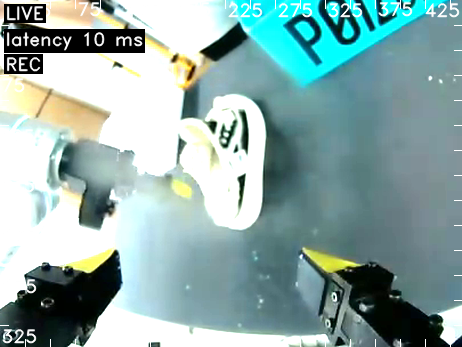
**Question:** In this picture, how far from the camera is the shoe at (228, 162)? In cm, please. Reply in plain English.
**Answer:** Relative to the camera, the shoe at (228, 162) sits at a depth of 36.6 centimetres.

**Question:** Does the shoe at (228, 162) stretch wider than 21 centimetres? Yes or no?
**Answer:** No

